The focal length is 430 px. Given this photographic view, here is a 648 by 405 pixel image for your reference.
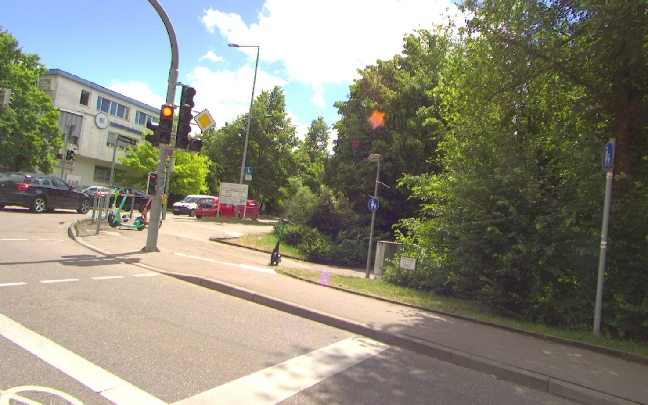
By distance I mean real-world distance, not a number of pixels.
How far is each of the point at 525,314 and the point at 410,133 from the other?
15664 mm

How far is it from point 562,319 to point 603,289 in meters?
1.50

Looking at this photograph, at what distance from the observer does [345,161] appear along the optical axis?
83.7 feet

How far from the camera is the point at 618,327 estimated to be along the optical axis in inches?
279

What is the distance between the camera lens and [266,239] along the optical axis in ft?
62.4

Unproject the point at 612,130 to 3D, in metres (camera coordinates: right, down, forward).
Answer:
(6.09, -1.47, 9.04)

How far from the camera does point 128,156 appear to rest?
45.7 metres

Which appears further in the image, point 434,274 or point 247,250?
point 247,250

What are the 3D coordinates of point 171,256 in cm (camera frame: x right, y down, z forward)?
(-323, 110, 926)

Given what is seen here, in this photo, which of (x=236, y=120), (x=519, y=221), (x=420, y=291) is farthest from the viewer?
(x=236, y=120)

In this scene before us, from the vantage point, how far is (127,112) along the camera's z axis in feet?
151

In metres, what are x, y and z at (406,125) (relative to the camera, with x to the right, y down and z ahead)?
(4.63, -4.15, 24.18)

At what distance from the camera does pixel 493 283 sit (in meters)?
7.88

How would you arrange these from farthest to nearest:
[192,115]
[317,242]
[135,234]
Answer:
[317,242] → [135,234] → [192,115]

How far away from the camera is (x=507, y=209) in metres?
8.50

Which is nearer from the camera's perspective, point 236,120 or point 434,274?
point 434,274

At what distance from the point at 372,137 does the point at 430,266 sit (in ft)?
41.7

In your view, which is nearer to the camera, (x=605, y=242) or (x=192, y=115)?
(x=605, y=242)

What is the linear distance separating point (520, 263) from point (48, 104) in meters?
38.4

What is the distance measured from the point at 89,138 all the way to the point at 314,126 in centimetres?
2198

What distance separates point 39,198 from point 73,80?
92.3 ft

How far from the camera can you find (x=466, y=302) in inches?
376

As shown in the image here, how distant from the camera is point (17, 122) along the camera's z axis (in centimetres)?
3155
